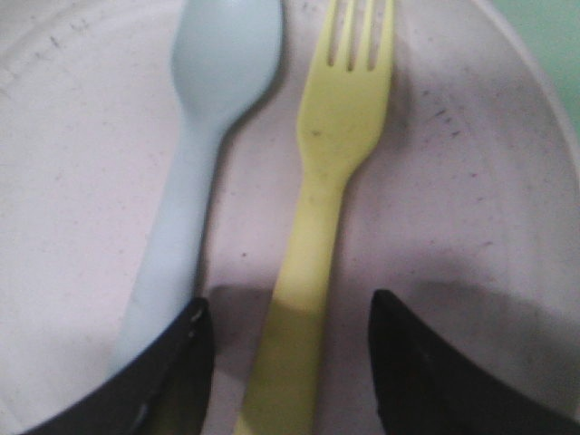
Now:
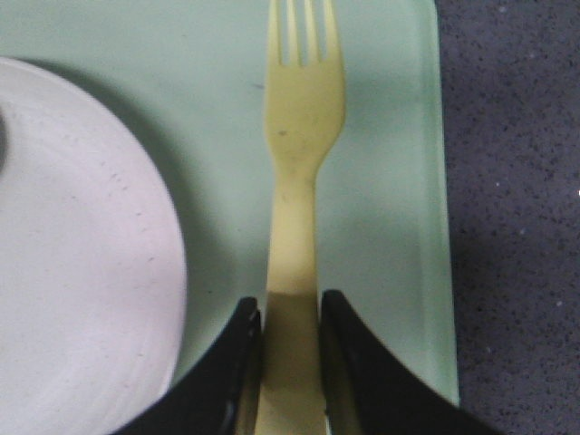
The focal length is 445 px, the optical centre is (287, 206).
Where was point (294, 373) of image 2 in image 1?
moved
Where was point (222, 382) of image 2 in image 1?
on the gripper
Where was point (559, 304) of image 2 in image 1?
out of view
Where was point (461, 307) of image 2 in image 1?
out of view
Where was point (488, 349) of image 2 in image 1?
out of view
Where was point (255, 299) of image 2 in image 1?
on the gripper
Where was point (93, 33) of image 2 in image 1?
out of view
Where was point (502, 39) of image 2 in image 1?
out of view
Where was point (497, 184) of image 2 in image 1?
out of view
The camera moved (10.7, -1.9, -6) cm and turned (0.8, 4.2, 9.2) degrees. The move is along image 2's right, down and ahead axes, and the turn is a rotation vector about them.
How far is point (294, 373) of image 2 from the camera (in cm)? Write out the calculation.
Match in image 1: it moved, so can't triangulate
Depth by eye: about 9.9 cm
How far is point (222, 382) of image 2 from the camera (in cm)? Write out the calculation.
Match in image 1: it moves with the camera, so can't triangulate
Depth by eye: about 7.5 cm
